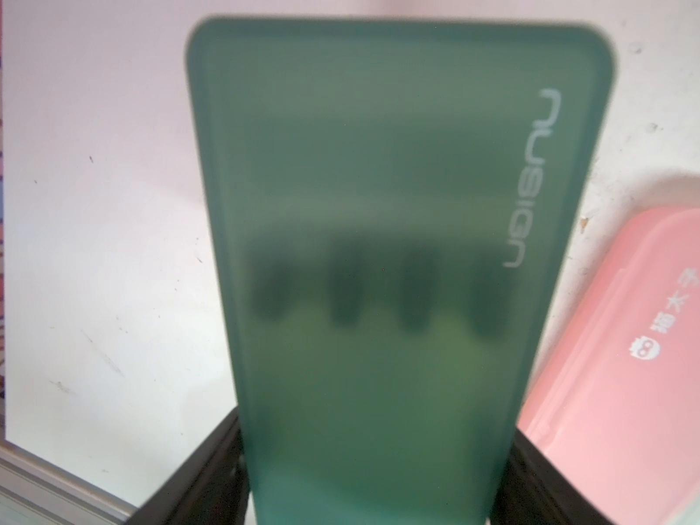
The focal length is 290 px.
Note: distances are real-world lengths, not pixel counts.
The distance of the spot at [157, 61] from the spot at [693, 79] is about 23 centimeters.
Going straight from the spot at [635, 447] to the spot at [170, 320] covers 25 centimeters.
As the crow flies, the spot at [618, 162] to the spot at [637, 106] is 2 centimeters.
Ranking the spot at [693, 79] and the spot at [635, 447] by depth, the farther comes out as the spot at [635, 447].
